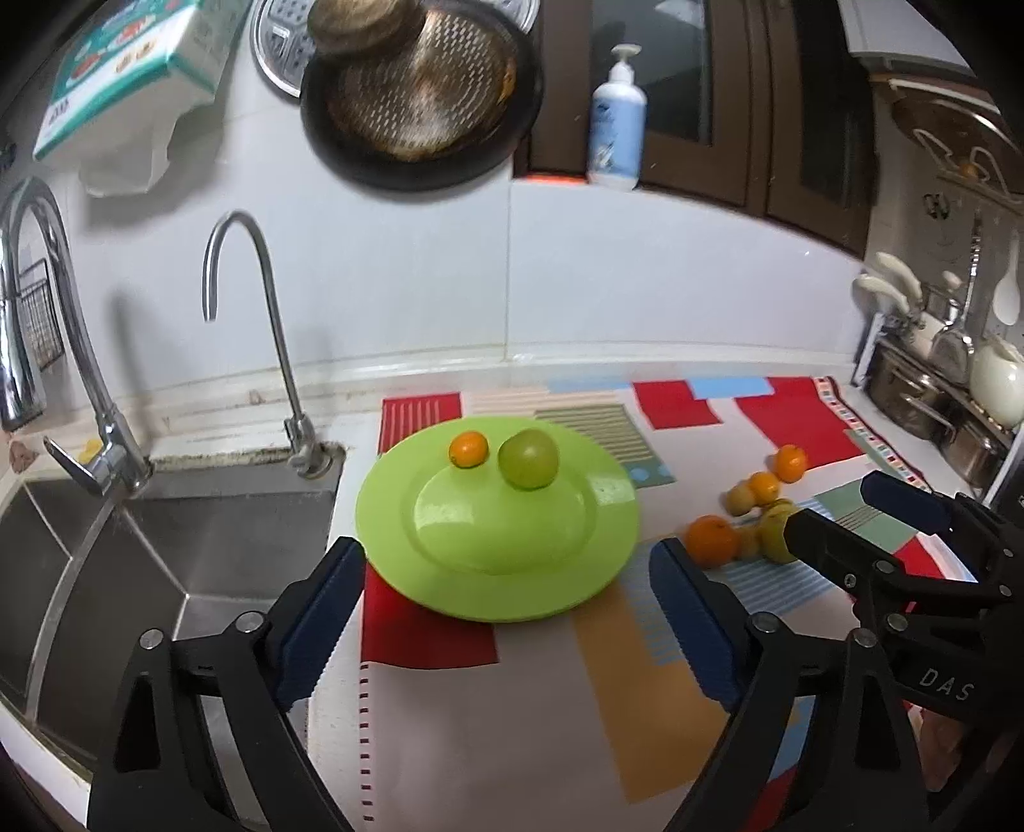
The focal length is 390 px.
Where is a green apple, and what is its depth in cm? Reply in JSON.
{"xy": [528, 459], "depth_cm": 30.7}
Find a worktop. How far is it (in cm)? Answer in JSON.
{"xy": [486, 723], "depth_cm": 17.4}
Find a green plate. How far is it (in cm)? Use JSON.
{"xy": [576, 569], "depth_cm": 25.2}
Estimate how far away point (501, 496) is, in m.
0.320
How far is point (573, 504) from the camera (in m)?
0.312
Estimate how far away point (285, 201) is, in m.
0.298
